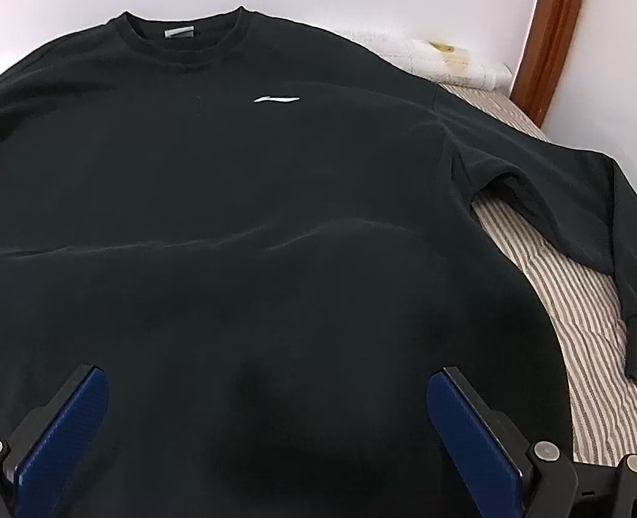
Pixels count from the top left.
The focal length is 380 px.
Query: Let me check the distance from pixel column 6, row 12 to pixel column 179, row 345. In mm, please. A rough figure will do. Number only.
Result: 604
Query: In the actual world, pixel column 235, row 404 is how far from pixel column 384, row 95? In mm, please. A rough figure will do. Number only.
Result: 362
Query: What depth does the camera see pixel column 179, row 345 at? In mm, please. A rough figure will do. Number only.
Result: 170
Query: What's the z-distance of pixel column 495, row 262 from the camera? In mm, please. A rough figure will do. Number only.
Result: 228
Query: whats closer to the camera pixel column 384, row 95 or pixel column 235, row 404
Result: pixel column 235, row 404
